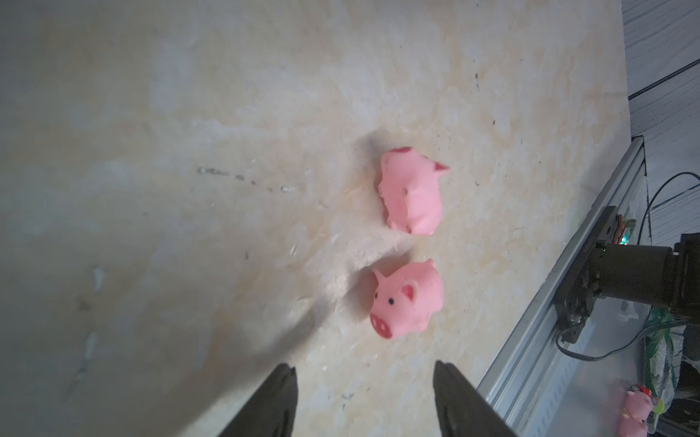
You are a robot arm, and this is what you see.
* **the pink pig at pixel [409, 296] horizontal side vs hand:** right
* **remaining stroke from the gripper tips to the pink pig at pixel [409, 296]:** 1.1 in
